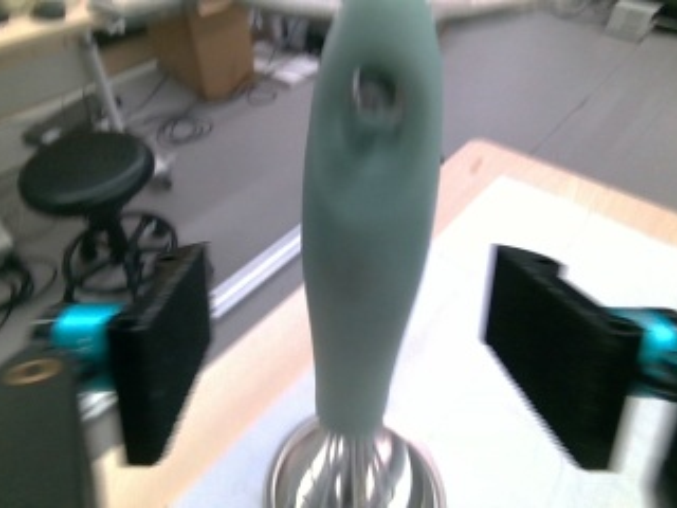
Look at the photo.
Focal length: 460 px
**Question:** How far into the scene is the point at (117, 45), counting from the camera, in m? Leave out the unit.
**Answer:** 2.190

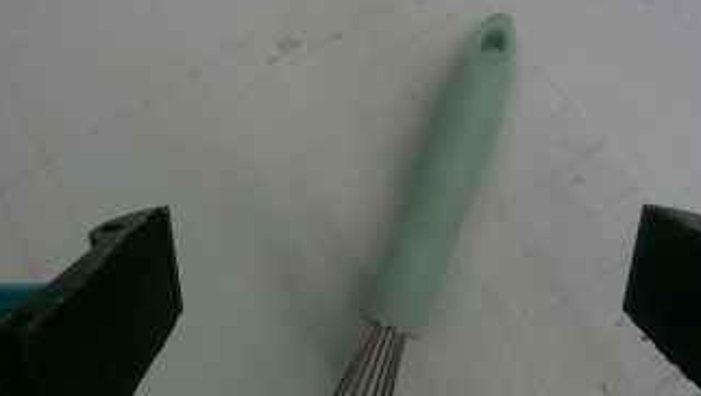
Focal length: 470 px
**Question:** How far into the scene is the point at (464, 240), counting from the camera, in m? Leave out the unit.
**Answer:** 0.175

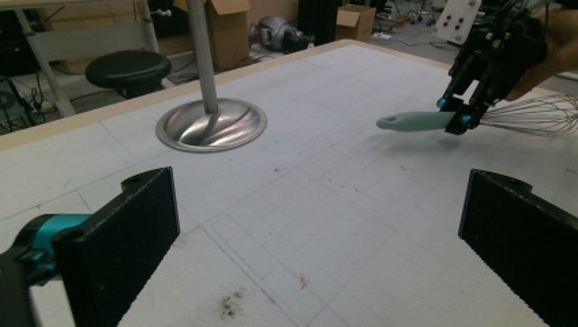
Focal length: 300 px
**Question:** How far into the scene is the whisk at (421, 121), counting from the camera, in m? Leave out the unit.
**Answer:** 0.363

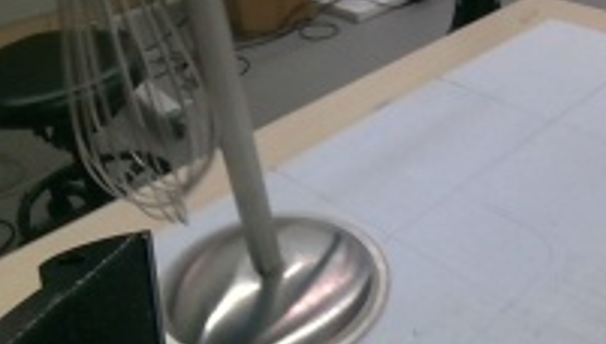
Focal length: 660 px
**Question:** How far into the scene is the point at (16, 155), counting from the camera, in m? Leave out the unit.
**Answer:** 1.890

